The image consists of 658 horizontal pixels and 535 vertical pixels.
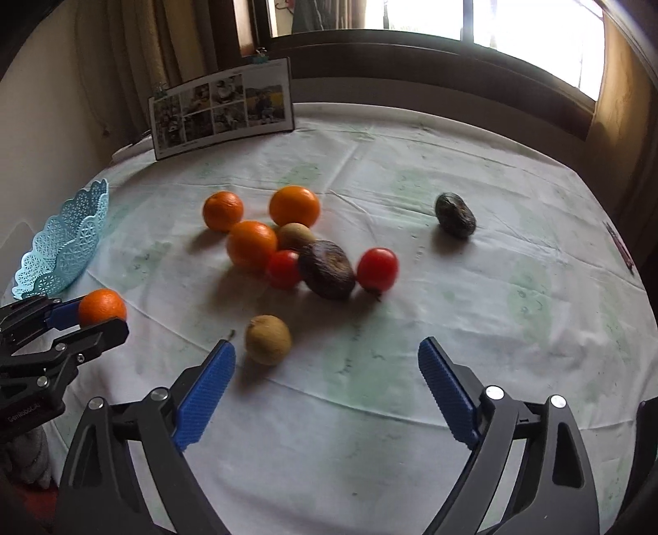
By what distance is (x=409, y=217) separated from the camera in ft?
0.712

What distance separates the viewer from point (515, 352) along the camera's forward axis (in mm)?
125

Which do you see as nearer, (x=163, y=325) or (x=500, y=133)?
(x=163, y=325)

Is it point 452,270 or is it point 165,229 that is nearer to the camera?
point 452,270

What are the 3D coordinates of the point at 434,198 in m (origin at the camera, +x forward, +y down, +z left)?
(0.236, -0.075, -0.110)

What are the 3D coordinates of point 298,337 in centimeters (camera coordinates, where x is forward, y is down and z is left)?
(15.0, 4.0, 1.7)

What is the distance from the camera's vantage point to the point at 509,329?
0.448ft

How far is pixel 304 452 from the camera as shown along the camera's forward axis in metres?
0.104

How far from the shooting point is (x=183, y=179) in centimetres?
31.3

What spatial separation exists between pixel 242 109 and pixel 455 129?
1.261 ft

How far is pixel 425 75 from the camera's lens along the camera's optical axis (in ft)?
1.678

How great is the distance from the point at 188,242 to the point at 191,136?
312mm

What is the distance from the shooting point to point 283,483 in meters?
0.093

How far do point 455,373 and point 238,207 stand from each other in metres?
0.206

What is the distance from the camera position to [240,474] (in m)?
0.095

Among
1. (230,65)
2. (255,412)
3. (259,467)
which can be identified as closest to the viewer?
(259,467)

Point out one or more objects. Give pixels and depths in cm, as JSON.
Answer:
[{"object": "greenish-brown kiwi-like fruit", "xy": [294, 235], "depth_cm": 17.9}, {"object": "wrinkled dark brown fruit", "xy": [327, 270], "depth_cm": 14.6}]

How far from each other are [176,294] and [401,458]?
0.629 feet
